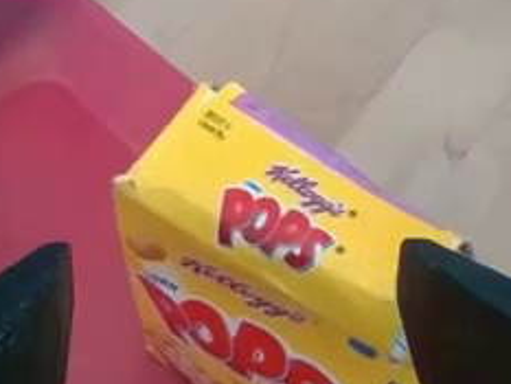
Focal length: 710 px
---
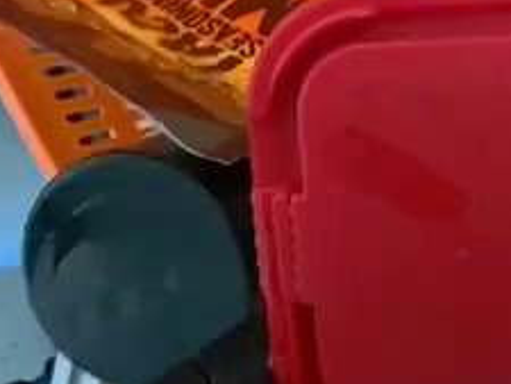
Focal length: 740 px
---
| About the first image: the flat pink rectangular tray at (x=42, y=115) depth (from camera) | 31 centimeters |
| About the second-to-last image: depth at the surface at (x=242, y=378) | 20 centimeters |
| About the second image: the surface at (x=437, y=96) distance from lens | 6 centimeters |
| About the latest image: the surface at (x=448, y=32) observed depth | 6 centimeters |
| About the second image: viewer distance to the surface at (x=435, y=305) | 6 centimeters |
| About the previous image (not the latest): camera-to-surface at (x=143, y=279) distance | 19 centimeters |
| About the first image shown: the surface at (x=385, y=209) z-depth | 15 centimeters |
